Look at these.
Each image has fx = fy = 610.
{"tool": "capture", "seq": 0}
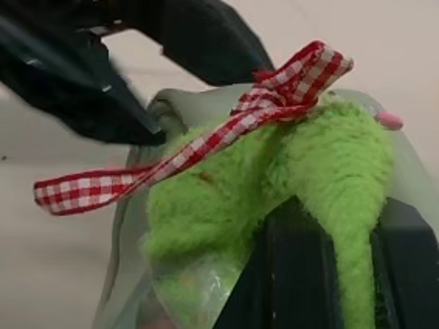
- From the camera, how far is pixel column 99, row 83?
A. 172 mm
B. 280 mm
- A.
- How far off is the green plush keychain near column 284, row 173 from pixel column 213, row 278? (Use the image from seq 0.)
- 24 mm.
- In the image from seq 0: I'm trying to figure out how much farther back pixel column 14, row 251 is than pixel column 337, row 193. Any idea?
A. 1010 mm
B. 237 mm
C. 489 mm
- B.
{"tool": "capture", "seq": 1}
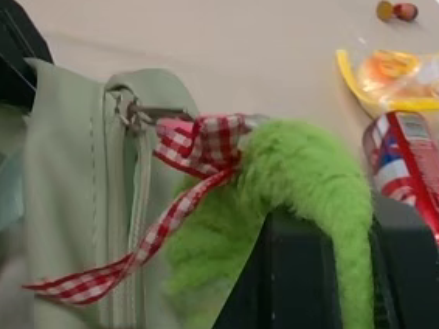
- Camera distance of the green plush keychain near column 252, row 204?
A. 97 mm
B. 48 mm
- A.
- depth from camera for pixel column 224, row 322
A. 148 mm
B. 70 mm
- B.
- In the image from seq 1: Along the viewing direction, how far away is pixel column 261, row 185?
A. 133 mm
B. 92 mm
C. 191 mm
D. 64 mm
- B.
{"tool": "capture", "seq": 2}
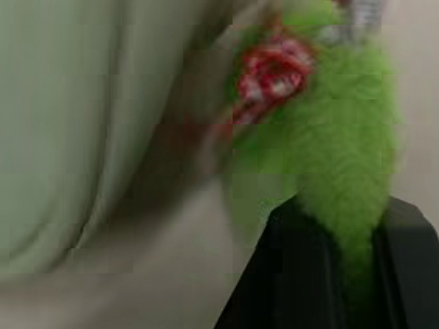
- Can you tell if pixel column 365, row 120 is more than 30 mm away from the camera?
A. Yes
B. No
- A.
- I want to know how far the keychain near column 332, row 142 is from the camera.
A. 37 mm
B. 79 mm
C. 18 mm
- B.
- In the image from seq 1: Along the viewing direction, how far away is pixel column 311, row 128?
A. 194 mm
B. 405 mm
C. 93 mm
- C.
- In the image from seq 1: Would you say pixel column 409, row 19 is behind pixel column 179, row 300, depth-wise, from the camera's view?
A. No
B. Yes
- B.
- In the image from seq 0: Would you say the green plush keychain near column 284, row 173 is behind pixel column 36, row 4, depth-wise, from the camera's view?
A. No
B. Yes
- A.
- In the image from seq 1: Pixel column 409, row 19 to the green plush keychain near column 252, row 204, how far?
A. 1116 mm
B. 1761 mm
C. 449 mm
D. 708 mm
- D.
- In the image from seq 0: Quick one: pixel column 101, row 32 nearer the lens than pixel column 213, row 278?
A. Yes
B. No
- B.
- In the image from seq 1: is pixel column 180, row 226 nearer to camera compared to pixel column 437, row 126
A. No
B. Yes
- B.
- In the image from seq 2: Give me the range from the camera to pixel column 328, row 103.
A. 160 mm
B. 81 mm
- B.
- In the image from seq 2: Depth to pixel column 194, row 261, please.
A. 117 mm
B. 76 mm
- A.
